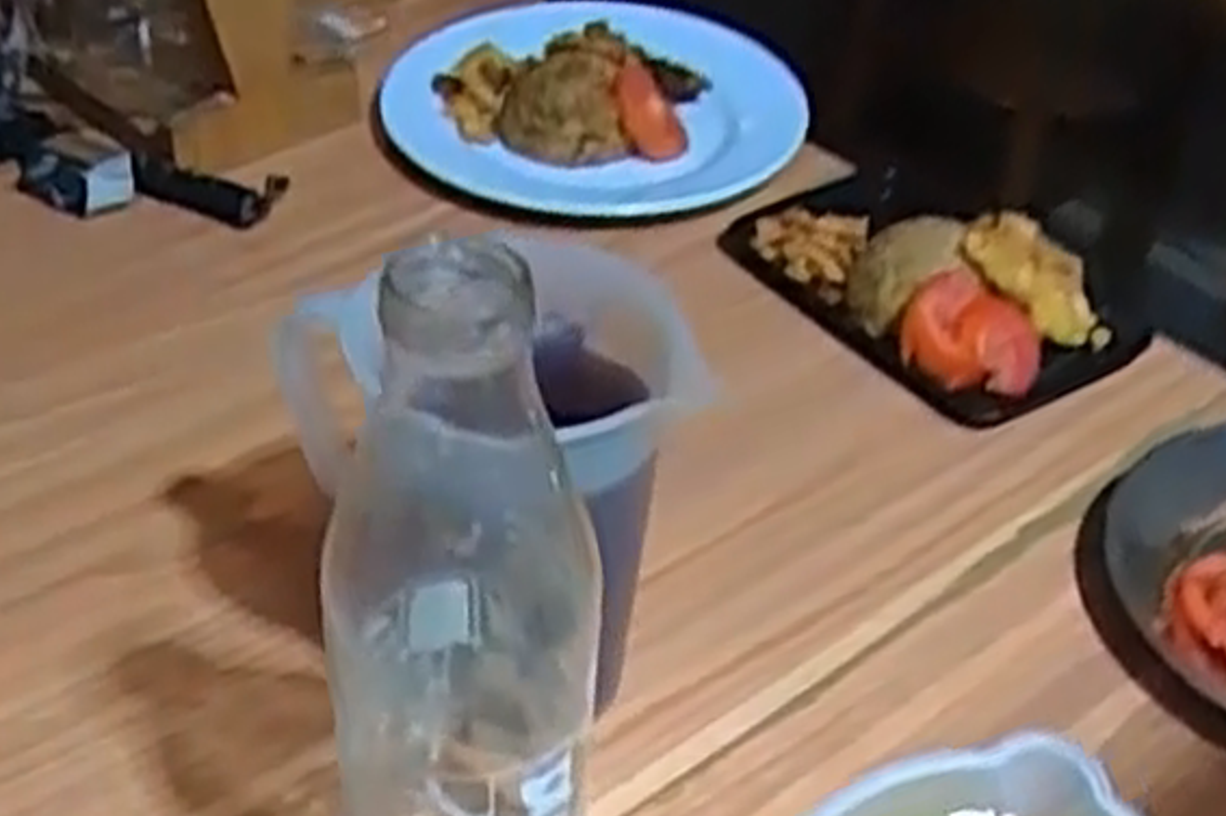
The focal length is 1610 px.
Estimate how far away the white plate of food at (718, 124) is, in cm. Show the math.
Endpoints: (377, 109), (810, 109)
Physical size ≈ 26.4 cm
Size in the image = 810 - 377 = 433 px
Depth = focal length × physical size / size in the image = 1610 × 26.4 / 433 = 98.2 cm
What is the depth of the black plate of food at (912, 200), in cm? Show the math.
Endpoints: (719, 238), (1151, 336)
Physical size ≈ 23.8 cm
Size in the image = √((1151 - 719)² + (336 - 238)²) = 443 px
Depth = focal length × physical size / size in the image = 1610 × 23.8 / 443 = 86.5 cm
